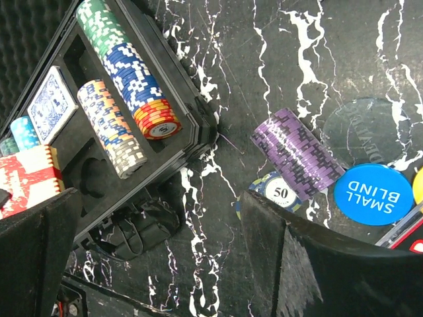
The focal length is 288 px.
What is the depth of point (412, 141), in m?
0.204
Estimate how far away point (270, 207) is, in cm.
11.3
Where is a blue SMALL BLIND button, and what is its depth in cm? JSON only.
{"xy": [373, 193], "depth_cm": 21.4}
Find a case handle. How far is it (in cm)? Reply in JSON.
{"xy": [140, 228], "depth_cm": 34.5}
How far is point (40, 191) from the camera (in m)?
0.280
